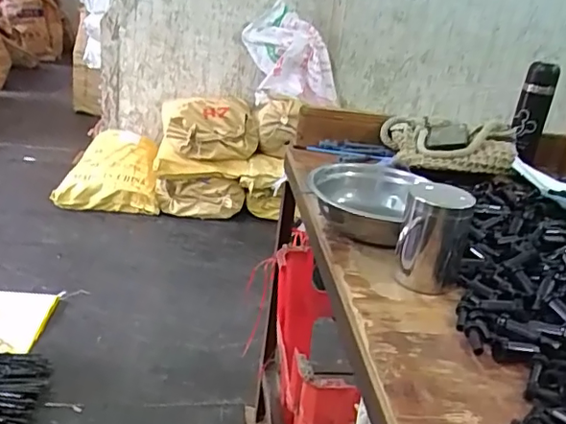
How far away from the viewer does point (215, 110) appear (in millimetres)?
2203

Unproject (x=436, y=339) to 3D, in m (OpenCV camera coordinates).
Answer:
(0.164, 0.135, 0.579)

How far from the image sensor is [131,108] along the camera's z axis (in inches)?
100.68

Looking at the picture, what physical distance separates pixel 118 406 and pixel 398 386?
42.32 inches

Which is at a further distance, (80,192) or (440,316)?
(80,192)

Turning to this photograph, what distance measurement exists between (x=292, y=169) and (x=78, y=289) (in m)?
1.077

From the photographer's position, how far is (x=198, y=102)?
225.0 cm

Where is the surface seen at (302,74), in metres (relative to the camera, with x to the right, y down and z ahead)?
(0.085, -0.593, 2.348)

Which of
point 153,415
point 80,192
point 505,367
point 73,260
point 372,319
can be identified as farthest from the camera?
point 80,192

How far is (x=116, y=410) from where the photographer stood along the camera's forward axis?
4.495 ft

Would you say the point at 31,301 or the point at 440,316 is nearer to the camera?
the point at 440,316

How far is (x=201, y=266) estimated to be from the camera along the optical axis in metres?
2.004

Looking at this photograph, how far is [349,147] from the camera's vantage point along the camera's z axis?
112.4 centimetres

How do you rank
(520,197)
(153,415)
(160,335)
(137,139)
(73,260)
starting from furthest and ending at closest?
(137,139) → (73,260) → (160,335) → (153,415) → (520,197)

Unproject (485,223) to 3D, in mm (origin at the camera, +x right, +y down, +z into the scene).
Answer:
(310, 17, 833)

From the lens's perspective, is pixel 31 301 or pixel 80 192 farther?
pixel 80 192

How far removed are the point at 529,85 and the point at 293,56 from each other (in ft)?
4.472

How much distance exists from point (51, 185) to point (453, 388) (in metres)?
2.261

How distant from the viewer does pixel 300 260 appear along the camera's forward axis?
1.166 meters

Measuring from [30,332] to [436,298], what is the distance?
1.314 m

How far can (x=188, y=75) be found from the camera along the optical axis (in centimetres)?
261.7

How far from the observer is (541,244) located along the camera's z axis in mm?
749

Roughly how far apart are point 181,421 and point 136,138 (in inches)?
60.63
